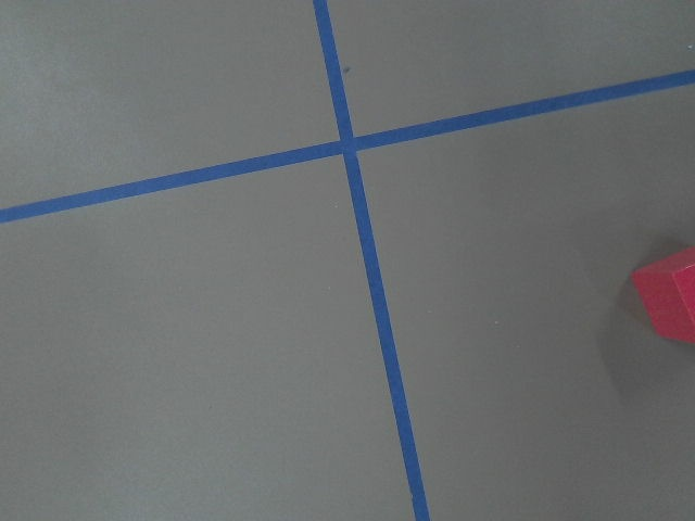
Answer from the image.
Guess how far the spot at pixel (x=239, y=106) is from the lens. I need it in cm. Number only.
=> 37.1
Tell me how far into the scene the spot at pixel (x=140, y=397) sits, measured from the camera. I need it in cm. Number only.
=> 36.9
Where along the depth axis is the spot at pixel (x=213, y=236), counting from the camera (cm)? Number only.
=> 37.0
